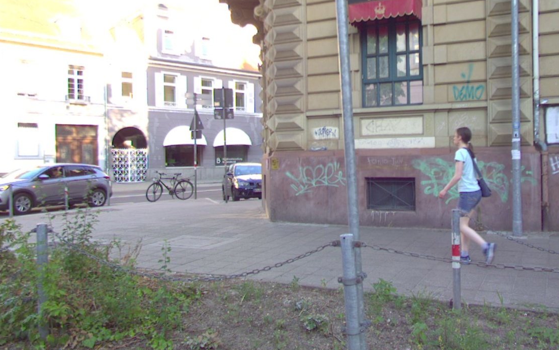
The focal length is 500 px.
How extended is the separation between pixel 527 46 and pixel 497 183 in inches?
118

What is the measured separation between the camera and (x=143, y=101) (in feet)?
117

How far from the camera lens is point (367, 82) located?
343 inches

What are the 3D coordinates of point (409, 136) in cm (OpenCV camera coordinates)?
(218, -63, 827)

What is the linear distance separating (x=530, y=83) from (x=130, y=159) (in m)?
31.3

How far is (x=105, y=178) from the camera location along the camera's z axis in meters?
19.4

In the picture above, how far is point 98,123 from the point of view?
33.8 meters

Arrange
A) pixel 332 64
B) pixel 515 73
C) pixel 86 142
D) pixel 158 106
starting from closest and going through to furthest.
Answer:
pixel 515 73, pixel 332 64, pixel 86 142, pixel 158 106

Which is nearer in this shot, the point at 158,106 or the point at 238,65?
the point at 158,106

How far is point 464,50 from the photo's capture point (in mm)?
7781

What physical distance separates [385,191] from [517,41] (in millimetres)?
3159

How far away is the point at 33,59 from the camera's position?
103 ft

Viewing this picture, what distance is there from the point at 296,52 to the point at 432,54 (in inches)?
98.0

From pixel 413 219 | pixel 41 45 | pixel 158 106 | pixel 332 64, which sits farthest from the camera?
pixel 158 106

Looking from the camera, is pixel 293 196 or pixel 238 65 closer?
pixel 293 196

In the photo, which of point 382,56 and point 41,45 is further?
point 41,45

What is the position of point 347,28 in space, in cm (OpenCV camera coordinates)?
(37, -76, 267)

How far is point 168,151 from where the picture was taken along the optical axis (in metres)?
37.7

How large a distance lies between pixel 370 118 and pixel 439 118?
120 cm

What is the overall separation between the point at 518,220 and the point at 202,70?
3316 cm

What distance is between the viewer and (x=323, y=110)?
30.0 ft

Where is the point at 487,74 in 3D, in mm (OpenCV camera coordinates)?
(3287, -1539, 7626)

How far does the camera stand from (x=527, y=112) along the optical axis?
7.21 meters
